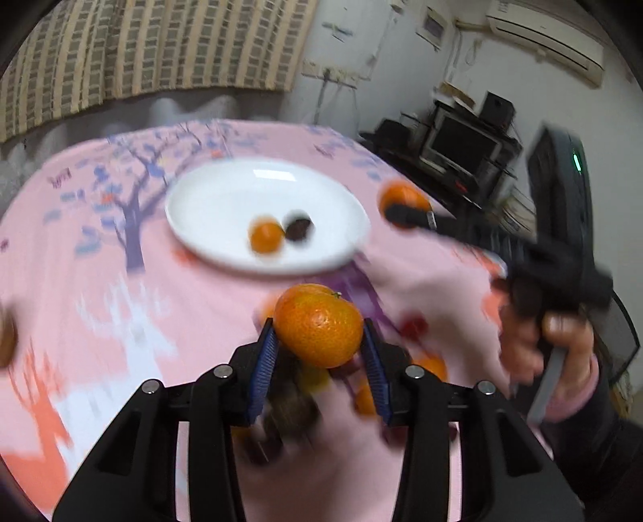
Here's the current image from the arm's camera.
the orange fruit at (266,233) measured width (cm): 3.5
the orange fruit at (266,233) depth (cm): 23.5
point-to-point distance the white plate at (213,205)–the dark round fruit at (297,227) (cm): 12.4
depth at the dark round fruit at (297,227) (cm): 26.8
